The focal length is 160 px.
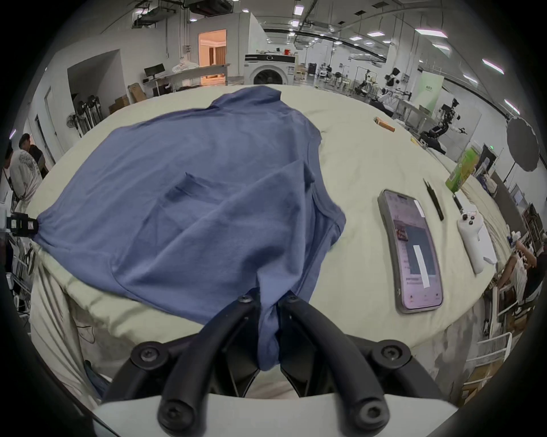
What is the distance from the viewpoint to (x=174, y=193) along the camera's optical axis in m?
0.180

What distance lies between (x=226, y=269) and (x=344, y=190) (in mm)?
175

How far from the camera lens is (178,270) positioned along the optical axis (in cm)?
10.4

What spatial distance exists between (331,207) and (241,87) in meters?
0.864

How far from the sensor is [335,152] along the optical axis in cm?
26.0

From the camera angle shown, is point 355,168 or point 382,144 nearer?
point 355,168

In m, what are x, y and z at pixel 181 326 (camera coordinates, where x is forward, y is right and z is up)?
(0.104, -0.078, -0.092)

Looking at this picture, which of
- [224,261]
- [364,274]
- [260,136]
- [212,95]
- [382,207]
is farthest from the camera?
[212,95]

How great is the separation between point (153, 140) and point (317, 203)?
379 millimetres

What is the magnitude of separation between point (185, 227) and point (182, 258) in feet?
0.187

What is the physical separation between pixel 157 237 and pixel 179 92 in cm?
111.3

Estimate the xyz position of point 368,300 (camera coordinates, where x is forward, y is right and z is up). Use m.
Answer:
(0.121, 0.087, -0.075)

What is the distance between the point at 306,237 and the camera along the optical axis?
0.411 feet

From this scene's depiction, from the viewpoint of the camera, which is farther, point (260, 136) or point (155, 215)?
point (260, 136)

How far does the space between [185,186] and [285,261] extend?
0.160 m

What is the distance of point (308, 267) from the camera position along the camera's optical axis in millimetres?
113

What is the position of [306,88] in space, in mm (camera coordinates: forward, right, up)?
(760, 198, 792)

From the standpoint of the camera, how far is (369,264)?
14.1 cm

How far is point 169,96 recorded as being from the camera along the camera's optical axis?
0.655 m

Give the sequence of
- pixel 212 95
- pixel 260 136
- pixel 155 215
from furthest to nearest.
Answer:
1. pixel 212 95
2. pixel 260 136
3. pixel 155 215

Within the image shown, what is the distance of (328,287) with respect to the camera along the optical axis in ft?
0.422

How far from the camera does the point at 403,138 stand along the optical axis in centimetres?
42.5

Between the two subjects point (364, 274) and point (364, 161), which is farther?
point (364, 161)
